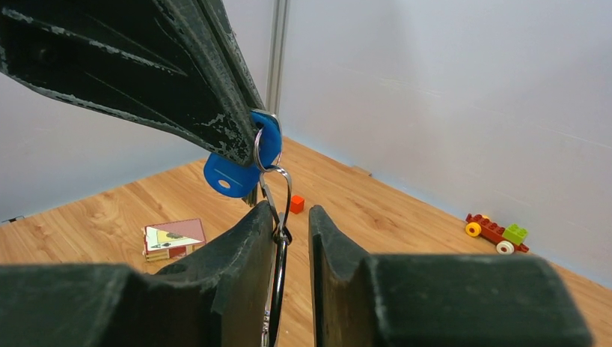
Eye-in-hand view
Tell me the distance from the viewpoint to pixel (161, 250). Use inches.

about 19.2 in

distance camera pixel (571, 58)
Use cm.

about 52.3 cm

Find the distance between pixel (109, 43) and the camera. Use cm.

about 9.1 cm

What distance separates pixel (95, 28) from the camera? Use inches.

about 3.6 in

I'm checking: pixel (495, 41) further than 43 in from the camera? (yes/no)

no

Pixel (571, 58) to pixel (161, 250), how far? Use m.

about 0.724 m

